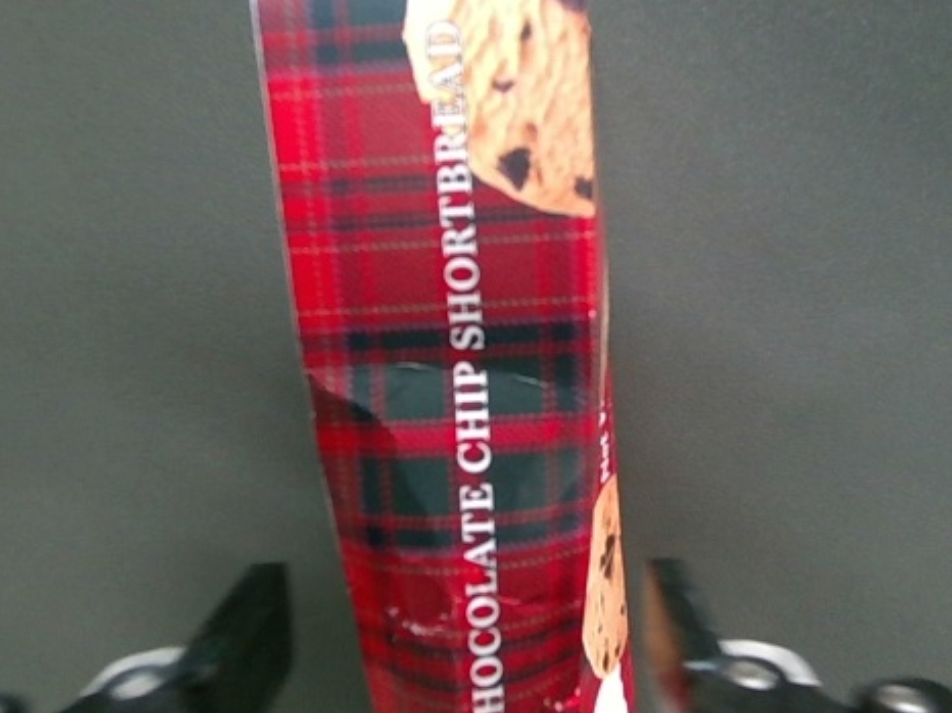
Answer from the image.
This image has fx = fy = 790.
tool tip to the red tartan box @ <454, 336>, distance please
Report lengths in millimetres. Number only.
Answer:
71
